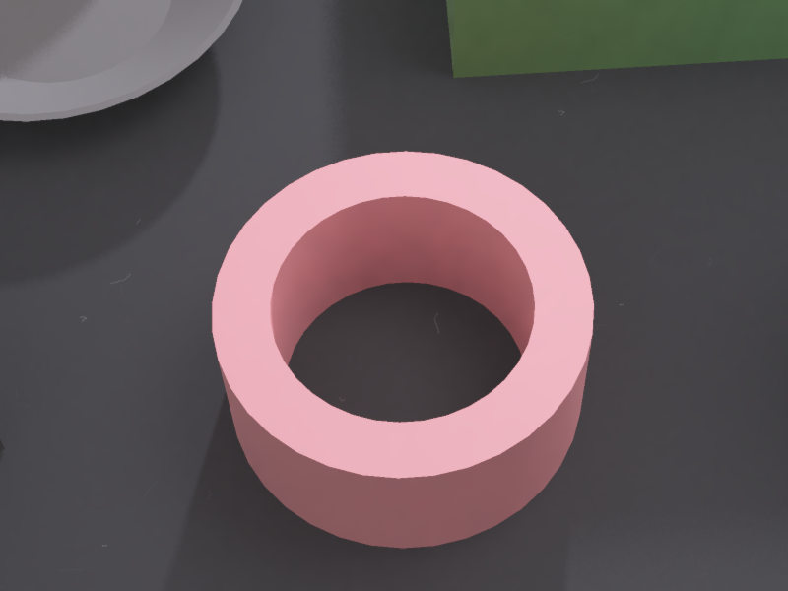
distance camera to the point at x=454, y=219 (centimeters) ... 47.4
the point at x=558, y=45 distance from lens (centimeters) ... 54.4
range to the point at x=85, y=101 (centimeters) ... 52.9
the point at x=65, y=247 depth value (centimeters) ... 52.1
